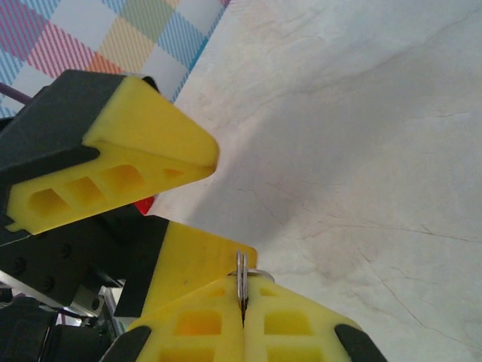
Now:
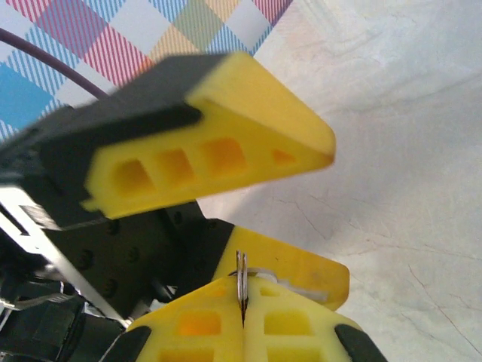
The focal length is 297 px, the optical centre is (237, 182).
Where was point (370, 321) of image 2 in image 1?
[324, 301]
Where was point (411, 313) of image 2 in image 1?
[359, 289]
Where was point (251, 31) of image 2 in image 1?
[204, 15]
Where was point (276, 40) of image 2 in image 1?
[228, 23]
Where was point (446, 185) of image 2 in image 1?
[387, 160]
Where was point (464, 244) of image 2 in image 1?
[402, 218]
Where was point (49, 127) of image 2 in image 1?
out of view
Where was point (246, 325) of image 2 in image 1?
on the gripper
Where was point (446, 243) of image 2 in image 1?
[388, 218]
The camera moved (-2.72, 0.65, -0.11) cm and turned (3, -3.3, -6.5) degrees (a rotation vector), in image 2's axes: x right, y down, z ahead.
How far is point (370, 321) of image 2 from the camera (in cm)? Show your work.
Same point in image 1: (324, 301)
Lens distortion: small
With the camera's turn undone = (324, 301) rotated by (-3, 3.3, 6.5) degrees = (330, 332)
Shift in x = 330 − 370 = -40 px
Pixels from centre = 330 − 237 = 93 px
Depth = (focal length × move right − pixels from centre × move ahead) / shift = (297 × (-2.72) − 93 × (-0.11)) / (-40) = (-807.84 − (-10.23)) / (-40) = -797.61 / (-40) = 19.9 cm
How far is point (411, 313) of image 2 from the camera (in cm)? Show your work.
Same point in image 1: (359, 289)
Lens distortion: small
With the camera's turn undone = (359, 289) rotated by (-3, 3.3, 6.5) degrees = (368, 325)
Shift in x = 368 − 411 = -43 px
Pixels from centre = 368 − 237 = 131 px
Depth = (focal length × move right − pixels from centre × move ahead) / shift = (297 × (-2.72) − 131 × (-0.11)) / (-43) = (-807.84 − (-14.41)) / (-43) = -793.43 / (-43) = 18.5 cm
